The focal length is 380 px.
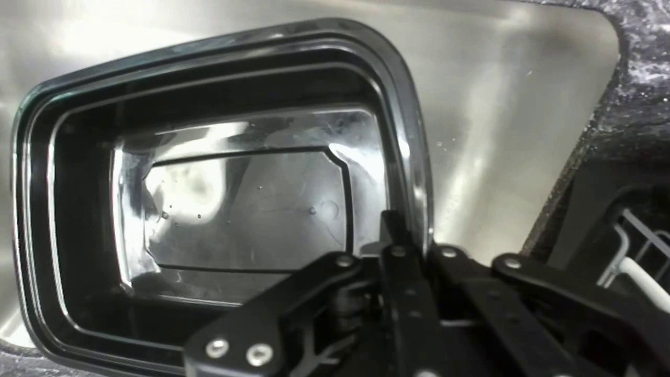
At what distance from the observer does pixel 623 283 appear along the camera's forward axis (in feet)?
0.781

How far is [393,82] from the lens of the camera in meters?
0.148

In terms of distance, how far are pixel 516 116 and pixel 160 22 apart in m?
0.346

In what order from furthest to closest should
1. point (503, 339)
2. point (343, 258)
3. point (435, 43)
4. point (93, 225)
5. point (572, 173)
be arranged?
1. point (435, 43)
2. point (572, 173)
3. point (93, 225)
4. point (343, 258)
5. point (503, 339)

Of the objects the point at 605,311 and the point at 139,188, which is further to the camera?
the point at 139,188

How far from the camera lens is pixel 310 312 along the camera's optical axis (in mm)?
102

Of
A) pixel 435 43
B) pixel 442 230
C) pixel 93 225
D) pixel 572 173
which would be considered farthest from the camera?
pixel 442 230

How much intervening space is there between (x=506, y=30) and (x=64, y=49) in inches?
16.54

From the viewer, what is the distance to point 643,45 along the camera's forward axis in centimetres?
23.5

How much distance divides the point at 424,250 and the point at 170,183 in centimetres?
19.1

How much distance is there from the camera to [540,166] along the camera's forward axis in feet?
1.062

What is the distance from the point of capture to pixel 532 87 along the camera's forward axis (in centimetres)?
34.3

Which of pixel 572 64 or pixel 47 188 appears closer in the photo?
pixel 47 188

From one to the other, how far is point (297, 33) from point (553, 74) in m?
0.248

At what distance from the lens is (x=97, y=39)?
36.6 centimetres

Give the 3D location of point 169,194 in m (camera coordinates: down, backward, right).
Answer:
(0.003, -0.263, -0.113)

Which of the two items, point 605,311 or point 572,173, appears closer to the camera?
point 605,311

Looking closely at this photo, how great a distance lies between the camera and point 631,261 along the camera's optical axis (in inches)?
9.25

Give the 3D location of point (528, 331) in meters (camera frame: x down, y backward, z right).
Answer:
(0.031, -0.083, 0.042)

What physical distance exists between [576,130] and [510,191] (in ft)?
0.333

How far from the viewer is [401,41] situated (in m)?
0.365

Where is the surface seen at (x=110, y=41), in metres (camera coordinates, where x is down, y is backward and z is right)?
(-0.142, -0.366, -0.213)

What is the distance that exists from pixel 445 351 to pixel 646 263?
22.2cm
